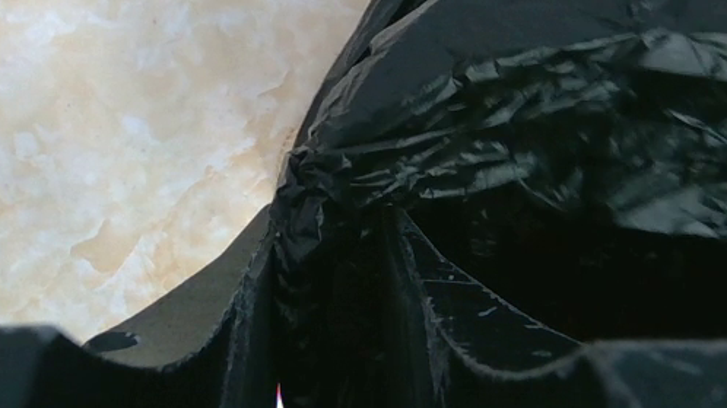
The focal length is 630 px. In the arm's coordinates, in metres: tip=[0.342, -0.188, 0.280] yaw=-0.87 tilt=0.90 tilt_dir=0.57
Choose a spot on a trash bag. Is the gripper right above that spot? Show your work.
Trash bag: at (629, 96)
Going straight down, the gripper lands at: (333, 218)
Gap right in the picture ≈ 0.061 m
Gap up in the picture ≈ 0.028 m
Picture right, in the arm's axes = (cos(yaw), sin(yaw)) = (cos(-0.87), sin(-0.87)) = (0.645, -0.764)
Picture up, in the arm's axes = (-sin(yaw), cos(yaw)) = (0.764, 0.645)
Move = gap right × picture right + gap up × picture up = 0.061 × (0.645, -0.764) + 0.028 × (0.764, 0.645) = (0.061, -0.029) m
Target = tip + move = (0.342, -0.188) + (0.061, -0.029) = (0.403, -0.217) m
Length of the move = √(0.061² + (-0.029)²) = 0.068 m
Lined up (within 0.02 m)? 0.068 ≥ 0.02, so no
